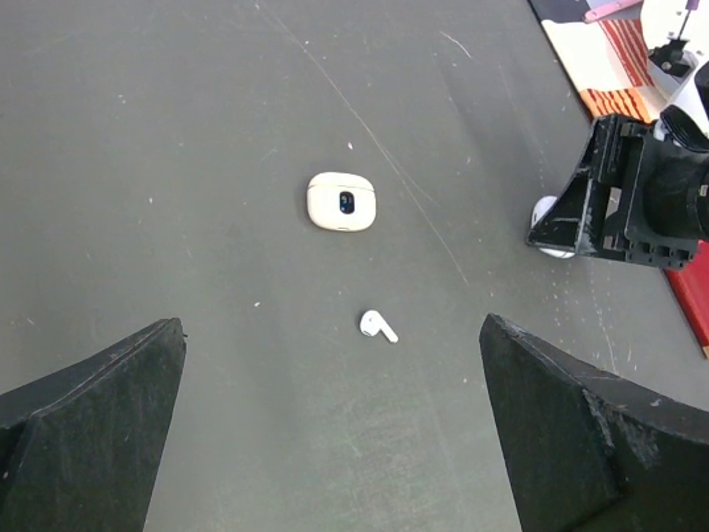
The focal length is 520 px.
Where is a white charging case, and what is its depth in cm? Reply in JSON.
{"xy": [333, 191], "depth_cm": 39.0}
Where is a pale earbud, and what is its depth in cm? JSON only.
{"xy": [375, 323], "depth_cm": 38.3}
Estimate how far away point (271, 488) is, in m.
0.331
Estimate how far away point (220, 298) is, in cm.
36.2
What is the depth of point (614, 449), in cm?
7.7
